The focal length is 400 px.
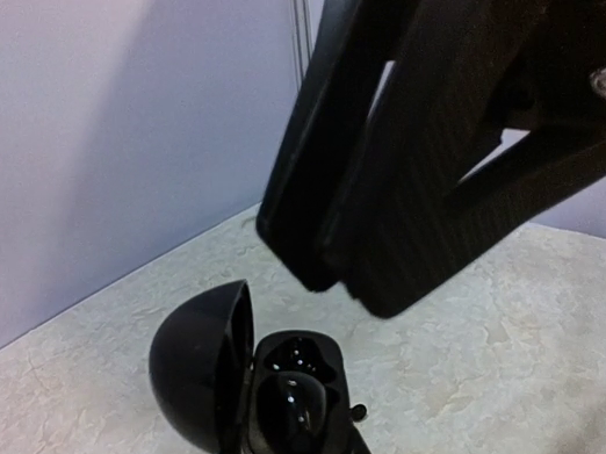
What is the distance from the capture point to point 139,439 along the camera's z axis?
11.89 inches

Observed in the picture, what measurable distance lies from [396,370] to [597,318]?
0.273m

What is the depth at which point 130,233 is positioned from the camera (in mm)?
595

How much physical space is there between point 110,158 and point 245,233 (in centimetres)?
25.9

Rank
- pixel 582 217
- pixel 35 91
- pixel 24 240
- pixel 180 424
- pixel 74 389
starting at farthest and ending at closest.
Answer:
pixel 582 217 → pixel 24 240 → pixel 35 91 → pixel 74 389 → pixel 180 424

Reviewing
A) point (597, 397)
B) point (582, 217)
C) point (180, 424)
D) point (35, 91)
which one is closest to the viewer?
point (180, 424)

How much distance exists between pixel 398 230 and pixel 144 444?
35.2cm

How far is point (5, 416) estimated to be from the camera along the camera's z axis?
312 mm

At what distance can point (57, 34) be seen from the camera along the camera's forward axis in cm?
42.5

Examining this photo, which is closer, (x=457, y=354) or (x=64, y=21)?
(x=457, y=354)

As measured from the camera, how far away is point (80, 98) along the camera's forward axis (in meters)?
0.480

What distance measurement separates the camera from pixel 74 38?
0.448m

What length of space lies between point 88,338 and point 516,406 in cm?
48.8

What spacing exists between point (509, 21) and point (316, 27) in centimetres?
87.8

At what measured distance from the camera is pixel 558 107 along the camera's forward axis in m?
0.063

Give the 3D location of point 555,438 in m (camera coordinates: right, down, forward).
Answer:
(0.220, 0.180, 0.260)

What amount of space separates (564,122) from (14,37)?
574 millimetres

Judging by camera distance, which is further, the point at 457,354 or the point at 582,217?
the point at 582,217

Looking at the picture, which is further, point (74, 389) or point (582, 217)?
point (582, 217)

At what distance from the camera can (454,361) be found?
367 millimetres

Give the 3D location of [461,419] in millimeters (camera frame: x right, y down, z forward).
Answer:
(141, 168, 301)

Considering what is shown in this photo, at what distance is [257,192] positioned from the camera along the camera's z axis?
0.825 metres

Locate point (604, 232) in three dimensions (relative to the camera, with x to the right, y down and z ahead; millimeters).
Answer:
(569, 6, 598)
